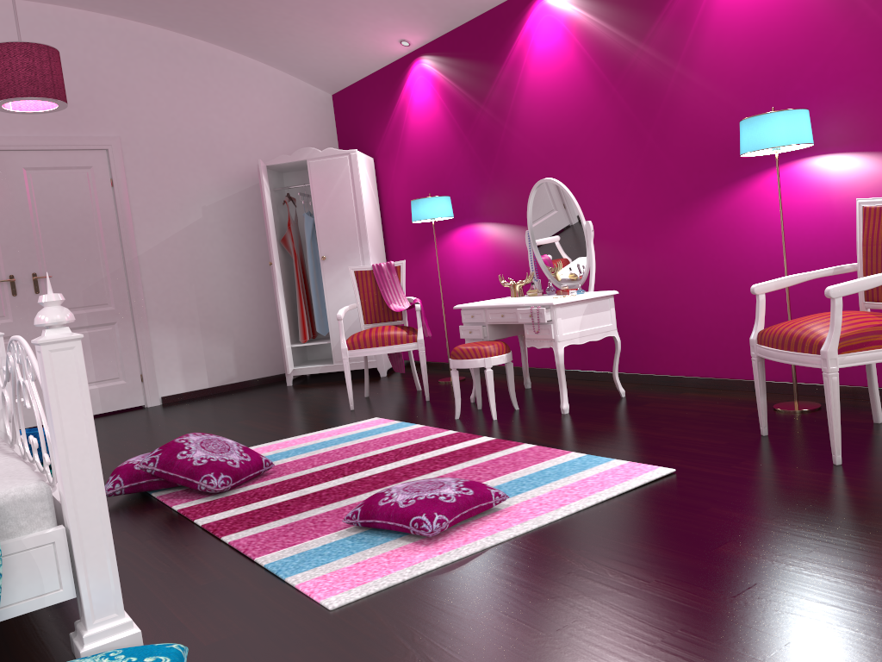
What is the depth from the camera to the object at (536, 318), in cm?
395.5
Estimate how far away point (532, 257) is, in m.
4.65
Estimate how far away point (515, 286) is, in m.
4.63
